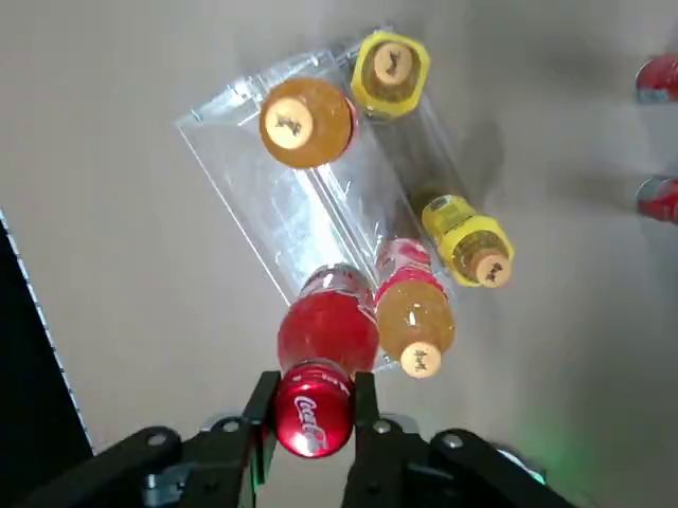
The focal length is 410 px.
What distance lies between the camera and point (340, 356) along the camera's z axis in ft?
0.541

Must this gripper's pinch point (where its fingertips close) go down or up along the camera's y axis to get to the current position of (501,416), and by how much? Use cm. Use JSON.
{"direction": "down", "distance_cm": 19.4}

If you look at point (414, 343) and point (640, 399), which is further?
point (640, 399)

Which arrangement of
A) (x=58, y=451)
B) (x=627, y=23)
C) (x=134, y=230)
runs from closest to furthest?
1. (x=627, y=23)
2. (x=134, y=230)
3. (x=58, y=451)

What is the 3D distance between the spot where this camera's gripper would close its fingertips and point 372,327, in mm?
46

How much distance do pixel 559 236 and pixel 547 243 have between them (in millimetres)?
18

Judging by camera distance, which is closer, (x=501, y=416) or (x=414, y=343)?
(x=414, y=343)

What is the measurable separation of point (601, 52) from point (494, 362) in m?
0.424

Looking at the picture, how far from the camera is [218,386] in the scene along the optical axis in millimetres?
665

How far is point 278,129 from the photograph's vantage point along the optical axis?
244 mm

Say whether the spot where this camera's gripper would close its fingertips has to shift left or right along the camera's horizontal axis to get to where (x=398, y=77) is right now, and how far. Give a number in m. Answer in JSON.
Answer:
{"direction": "right", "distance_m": 0.051}

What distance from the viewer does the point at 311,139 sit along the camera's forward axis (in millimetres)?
250

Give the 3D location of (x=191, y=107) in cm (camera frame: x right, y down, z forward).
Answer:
(-19.5, -19.9, 53.4)

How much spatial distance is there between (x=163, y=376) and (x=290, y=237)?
0.409 m

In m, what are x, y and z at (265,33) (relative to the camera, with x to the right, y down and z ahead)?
(-0.092, -0.278, 0.499)

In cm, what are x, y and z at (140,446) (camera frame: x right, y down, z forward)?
(-4.9, 4.5, 9.9)

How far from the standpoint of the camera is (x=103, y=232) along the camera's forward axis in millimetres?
599

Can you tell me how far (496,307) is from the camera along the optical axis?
58.2cm

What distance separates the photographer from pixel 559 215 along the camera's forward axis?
1.759 feet

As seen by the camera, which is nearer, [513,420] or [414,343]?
[414,343]

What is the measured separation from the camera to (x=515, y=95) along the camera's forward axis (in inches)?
19.55

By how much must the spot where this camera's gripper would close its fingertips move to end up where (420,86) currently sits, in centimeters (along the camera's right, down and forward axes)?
(7.5, -19.6, 18.7)

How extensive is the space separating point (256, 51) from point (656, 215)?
1.728 feet

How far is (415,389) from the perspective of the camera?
0.634 m

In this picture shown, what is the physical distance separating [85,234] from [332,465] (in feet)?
1.765

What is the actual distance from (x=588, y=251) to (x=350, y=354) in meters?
0.503

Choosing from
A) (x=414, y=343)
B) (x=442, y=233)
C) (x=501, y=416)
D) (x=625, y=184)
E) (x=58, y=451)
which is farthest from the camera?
(x=58, y=451)
